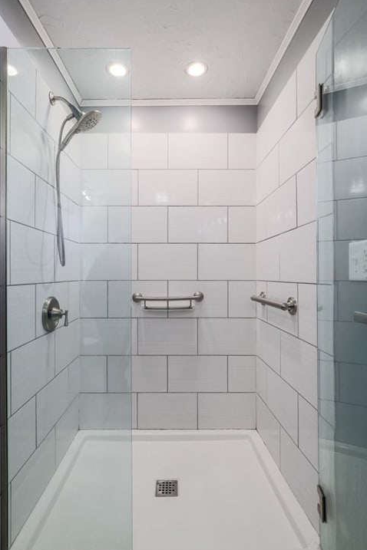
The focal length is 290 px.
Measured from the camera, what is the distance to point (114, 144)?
1131 mm

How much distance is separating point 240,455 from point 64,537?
3.22 feet

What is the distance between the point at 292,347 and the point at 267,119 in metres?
1.26

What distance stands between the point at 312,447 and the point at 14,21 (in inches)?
79.2

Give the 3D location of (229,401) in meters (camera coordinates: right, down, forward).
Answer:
(0.30, 0.80, 1.90)

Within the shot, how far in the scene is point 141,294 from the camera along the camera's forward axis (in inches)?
73.2

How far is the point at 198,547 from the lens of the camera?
3.74ft

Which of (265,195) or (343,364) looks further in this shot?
(265,195)

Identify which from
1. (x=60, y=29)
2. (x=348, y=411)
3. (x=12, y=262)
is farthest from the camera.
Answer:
(x=60, y=29)

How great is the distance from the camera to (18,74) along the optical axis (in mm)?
1070

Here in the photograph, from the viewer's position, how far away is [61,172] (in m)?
1.18

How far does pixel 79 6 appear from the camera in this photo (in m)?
1.17

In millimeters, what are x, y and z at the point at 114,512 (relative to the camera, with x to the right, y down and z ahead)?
(-258, 878, 1119)

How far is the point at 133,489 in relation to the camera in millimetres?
1461

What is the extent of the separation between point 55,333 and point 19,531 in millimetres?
718

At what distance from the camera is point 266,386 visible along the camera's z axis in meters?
1.70

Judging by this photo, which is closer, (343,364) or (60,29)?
(343,364)

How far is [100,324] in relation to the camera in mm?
1186

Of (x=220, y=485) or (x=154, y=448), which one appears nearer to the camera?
(x=220, y=485)

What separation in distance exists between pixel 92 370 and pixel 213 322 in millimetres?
901

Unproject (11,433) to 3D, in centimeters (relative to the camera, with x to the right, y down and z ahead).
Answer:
(-64, 58, 110)

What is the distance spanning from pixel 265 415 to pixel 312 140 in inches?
57.4

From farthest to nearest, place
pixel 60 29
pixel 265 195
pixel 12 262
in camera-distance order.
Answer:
pixel 265 195, pixel 60 29, pixel 12 262
